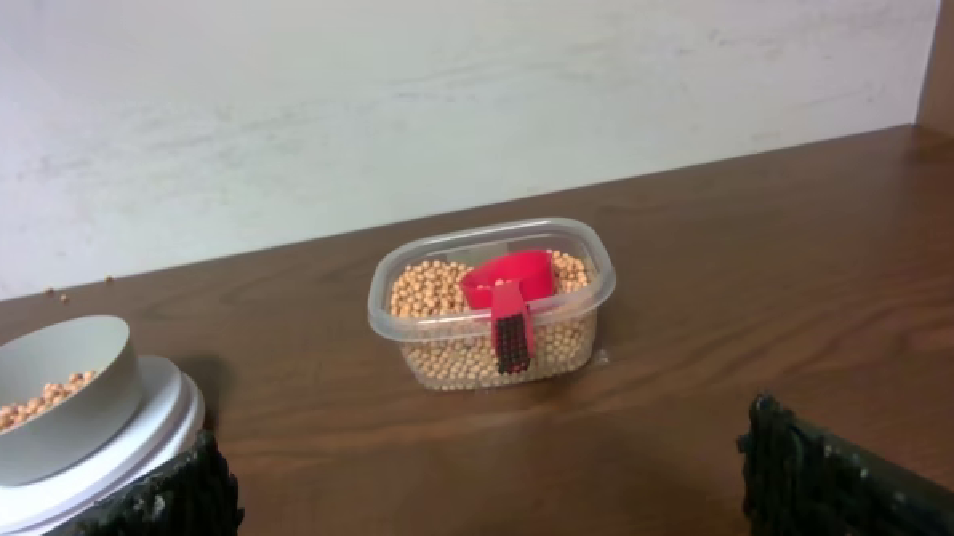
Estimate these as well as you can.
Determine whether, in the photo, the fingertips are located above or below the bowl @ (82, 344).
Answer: Below
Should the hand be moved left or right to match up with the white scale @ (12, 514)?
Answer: Left
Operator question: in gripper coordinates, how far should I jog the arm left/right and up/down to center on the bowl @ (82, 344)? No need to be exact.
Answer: 28 cm to the left, then 12 cm down
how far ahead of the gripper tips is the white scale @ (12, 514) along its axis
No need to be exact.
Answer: 14 cm
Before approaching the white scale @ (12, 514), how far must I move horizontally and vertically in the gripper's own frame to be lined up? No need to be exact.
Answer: 26 cm to the left, then 17 cm down
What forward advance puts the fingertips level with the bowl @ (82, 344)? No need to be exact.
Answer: 24 cm
